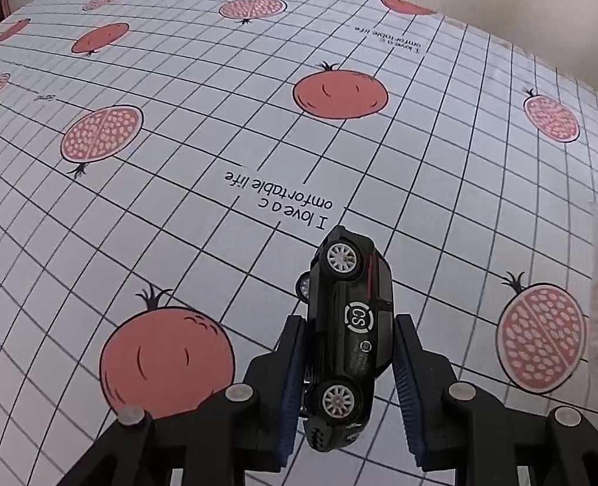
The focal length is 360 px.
Compare the depth of the point at (x=86, y=362) and the black toy car at pixel (x=347, y=334); which is closer to the camera?
the black toy car at pixel (x=347, y=334)
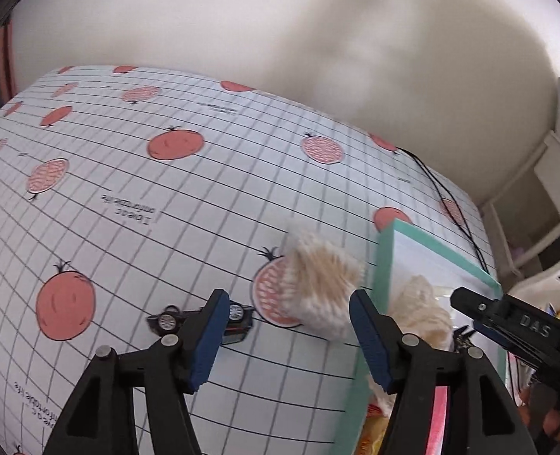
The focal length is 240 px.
Compare the depth of the point at (x=318, y=155) and the small black toy car at pixel (x=167, y=321); which is closer to the camera?
the small black toy car at pixel (x=167, y=321)
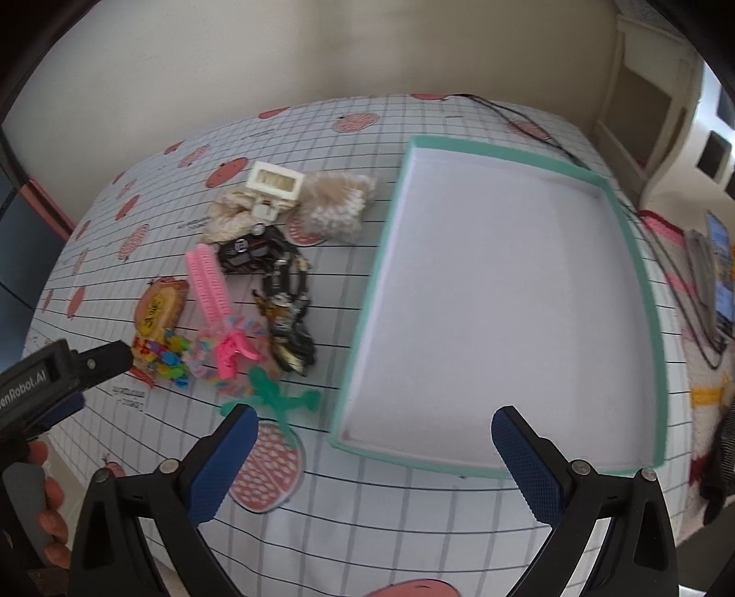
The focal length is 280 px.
Compare the depth of the point at (x=518, y=282) and the cream clip at pixel (x=274, y=182); which is closer to the camera?
the point at (x=518, y=282)
